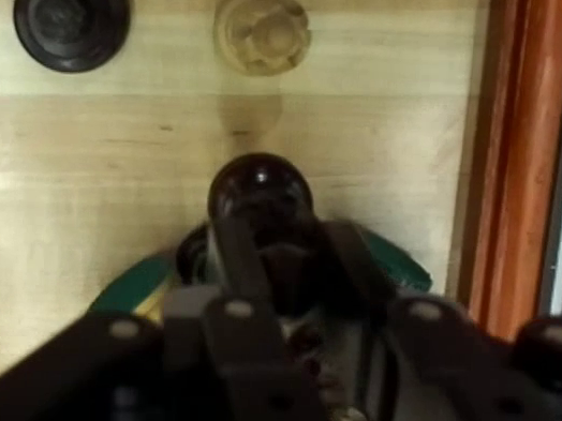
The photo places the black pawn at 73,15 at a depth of 229mm.
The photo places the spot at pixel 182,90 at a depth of 253mm.
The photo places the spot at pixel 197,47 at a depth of 251mm.
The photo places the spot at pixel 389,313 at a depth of 135mm.
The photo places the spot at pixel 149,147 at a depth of 257mm.
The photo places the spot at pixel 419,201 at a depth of 272mm.
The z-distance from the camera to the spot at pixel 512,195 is 257mm.
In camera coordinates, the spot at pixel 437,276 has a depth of 278mm.
